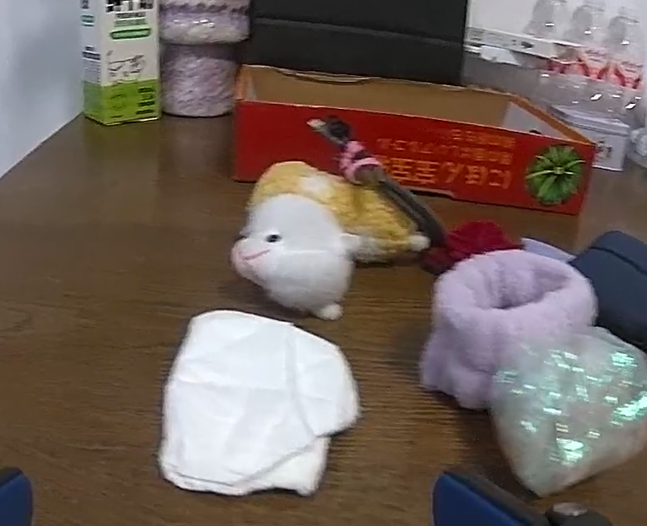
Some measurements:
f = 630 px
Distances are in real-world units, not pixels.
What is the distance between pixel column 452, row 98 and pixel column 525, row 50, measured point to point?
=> The distance from pixel column 452, row 98 to pixel column 525, row 50 is 11 cm.
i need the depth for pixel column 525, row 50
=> The range from the camera to pixel column 525, row 50 is 72 cm.
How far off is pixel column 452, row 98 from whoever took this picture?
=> Pixel column 452, row 98 lies at roughly 73 cm from the camera.
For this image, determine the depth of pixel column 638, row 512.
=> In this image, the depth of pixel column 638, row 512 is roughly 23 cm.
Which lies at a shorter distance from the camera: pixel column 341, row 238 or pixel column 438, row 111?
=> Of pixel column 341, row 238 and pixel column 438, row 111, the shallower in depth is pixel column 341, row 238.
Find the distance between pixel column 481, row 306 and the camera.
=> The distance from the camera to pixel column 481, row 306 is 28 cm.
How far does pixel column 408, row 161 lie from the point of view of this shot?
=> The depth of pixel column 408, row 161 is 53 cm.
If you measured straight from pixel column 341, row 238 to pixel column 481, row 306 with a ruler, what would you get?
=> A string stretched from pixel column 341, row 238 to pixel column 481, row 306 would measure 9 cm.
